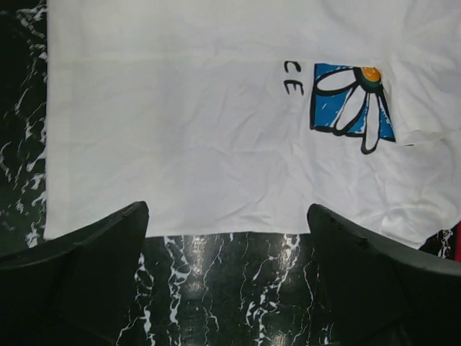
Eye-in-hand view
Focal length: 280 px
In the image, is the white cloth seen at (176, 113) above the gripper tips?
yes

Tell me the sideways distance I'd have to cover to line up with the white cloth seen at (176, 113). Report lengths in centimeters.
left 6.3

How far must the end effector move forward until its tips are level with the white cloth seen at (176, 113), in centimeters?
18.5

